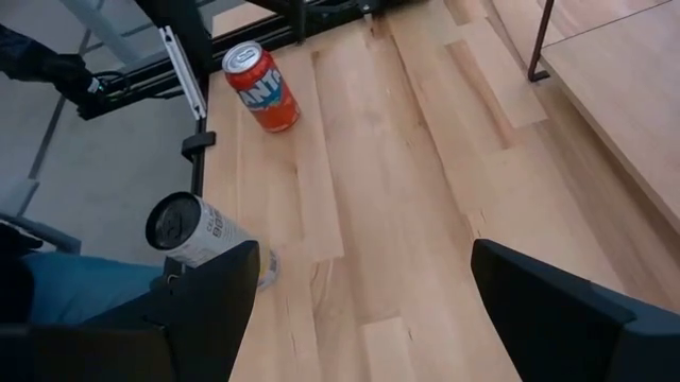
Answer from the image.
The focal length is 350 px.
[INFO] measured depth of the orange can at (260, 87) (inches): 17
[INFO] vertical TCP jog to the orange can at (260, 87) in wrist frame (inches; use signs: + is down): -1
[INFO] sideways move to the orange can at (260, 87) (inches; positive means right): -4
